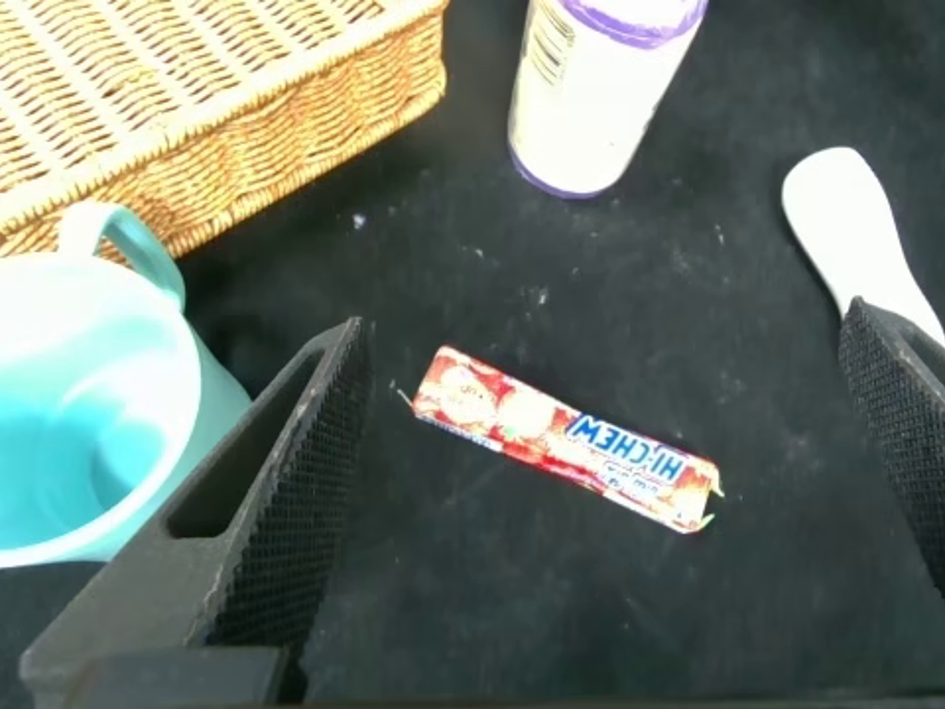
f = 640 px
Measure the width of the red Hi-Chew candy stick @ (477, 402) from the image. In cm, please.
about 2.7 cm
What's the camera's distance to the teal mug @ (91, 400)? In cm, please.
about 23.2 cm
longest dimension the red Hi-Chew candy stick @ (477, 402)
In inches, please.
about 4.9 in
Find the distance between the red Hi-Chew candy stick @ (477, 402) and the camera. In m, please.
about 0.256 m
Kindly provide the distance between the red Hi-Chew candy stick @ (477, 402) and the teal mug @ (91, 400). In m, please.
about 0.141 m
